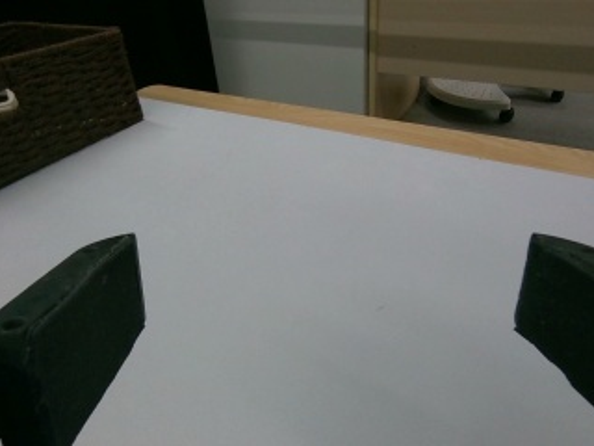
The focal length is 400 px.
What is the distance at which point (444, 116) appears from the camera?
73.02 inches

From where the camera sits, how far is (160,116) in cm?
56.7

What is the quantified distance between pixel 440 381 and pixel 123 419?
17.5 cm

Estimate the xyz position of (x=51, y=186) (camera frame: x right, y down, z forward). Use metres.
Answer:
(-0.266, -0.039, 0.432)

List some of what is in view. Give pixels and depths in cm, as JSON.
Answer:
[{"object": "basket", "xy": [12, 140], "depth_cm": 42.8}]

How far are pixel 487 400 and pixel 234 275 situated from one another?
179mm

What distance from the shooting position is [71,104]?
0.47 meters

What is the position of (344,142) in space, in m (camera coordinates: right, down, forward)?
(0.053, -0.090, 0.451)

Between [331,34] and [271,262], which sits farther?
[331,34]

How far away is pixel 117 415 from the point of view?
22.1 cm

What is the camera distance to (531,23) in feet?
3.85

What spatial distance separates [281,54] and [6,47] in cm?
116.6

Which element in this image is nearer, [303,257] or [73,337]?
[73,337]

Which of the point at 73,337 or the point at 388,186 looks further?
the point at 388,186

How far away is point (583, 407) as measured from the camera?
7.95 inches

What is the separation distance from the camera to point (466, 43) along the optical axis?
51.09 inches

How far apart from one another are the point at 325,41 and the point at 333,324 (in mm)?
1448

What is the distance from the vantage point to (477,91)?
1.76m
